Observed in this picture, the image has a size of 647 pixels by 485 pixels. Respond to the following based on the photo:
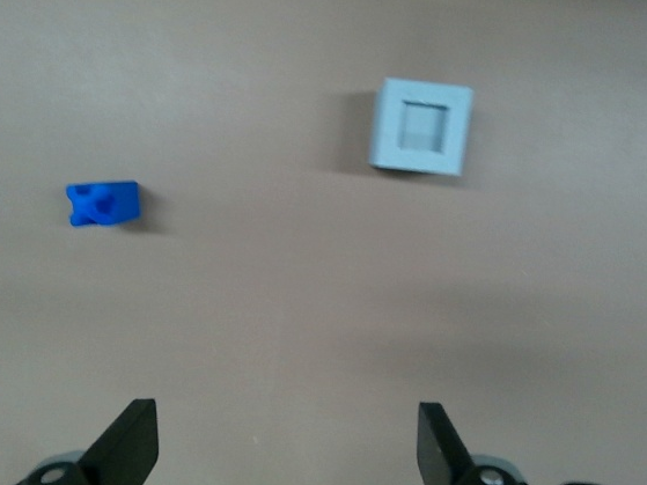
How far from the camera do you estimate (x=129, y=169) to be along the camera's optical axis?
543 millimetres

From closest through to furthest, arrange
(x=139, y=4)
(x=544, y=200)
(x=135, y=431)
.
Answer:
(x=135, y=431), (x=139, y=4), (x=544, y=200)

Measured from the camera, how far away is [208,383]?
589mm

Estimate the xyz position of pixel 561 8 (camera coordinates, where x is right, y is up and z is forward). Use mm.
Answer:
(282, 277, 527)

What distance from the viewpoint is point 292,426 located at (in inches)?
23.67

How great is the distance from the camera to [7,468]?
1.971 feet

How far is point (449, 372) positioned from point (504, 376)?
7.5cm

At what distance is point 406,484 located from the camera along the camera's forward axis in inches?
24.37

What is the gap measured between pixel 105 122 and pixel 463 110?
41.3cm

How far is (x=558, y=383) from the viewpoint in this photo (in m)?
0.601

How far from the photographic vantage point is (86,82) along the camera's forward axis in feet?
1.727

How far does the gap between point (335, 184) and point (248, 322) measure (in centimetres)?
20.9

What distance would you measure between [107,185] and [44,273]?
0.169 metres

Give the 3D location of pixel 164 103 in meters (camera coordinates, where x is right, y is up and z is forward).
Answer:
(-0.189, 0.166, 0.532)

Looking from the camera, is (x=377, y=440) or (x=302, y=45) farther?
(x=377, y=440)

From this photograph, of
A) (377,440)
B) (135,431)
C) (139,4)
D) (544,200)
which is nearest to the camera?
(135,431)

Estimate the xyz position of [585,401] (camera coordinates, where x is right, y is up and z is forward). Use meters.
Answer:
(0.361, -0.219, 0.607)

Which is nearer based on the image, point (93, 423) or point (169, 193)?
point (169, 193)

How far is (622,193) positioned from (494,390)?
0.304m

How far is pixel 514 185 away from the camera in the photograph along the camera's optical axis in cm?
55.8

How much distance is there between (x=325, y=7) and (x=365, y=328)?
394 mm

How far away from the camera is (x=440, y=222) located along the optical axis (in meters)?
0.563

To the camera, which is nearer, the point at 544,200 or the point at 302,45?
the point at 302,45
